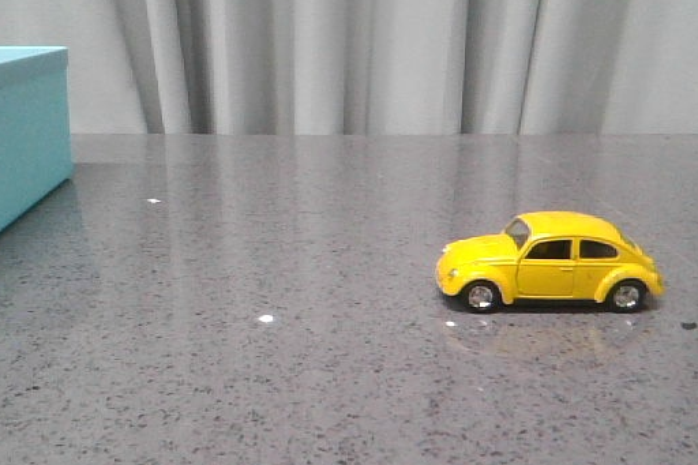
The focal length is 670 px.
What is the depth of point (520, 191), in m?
0.78
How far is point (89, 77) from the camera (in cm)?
72.4
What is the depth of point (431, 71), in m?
0.72
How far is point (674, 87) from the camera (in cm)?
76.3
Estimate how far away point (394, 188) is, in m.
0.80
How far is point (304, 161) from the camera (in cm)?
76.7
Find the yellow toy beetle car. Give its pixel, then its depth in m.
(559, 255), 0.313 m
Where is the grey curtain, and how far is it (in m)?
(146, 59), 0.791 m
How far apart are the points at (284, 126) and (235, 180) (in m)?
0.12
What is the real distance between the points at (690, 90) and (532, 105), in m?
0.18
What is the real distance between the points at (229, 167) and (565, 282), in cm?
54.2
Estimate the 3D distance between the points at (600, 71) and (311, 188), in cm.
36.2
